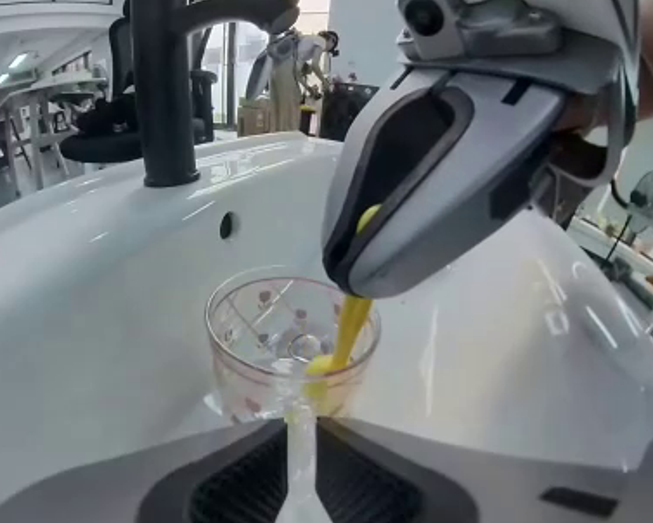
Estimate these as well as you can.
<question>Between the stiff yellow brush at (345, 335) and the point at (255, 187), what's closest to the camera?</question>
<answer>The stiff yellow brush at (345, 335).</answer>
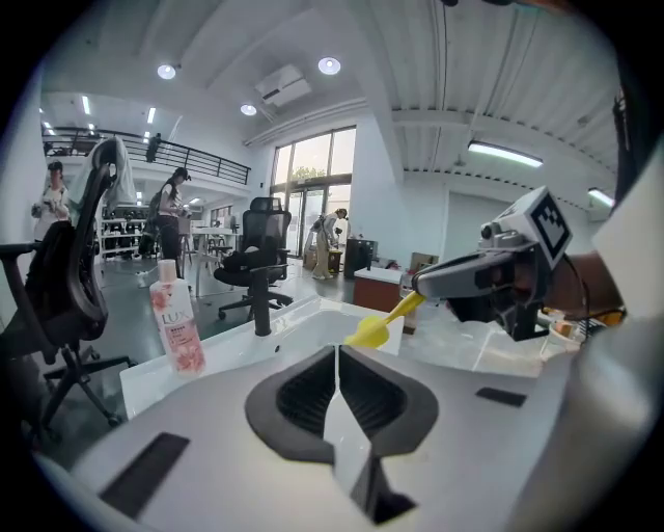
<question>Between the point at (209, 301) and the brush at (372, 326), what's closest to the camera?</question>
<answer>The brush at (372, 326).</answer>
